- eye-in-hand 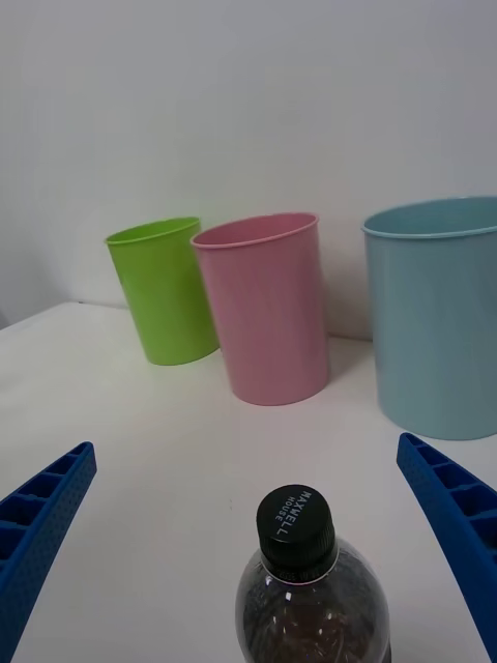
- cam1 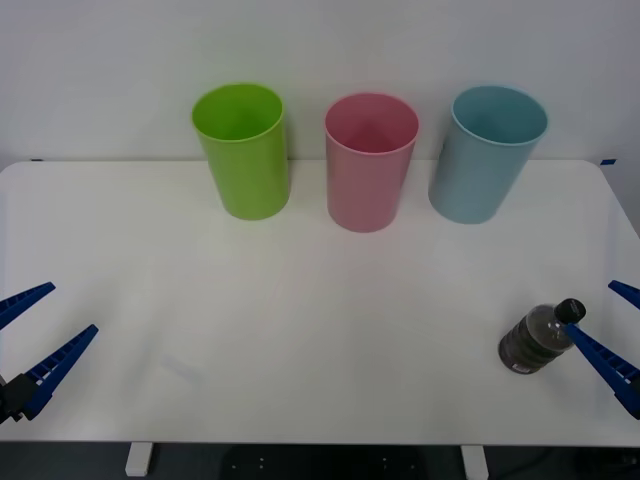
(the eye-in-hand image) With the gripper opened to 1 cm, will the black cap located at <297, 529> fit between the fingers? no
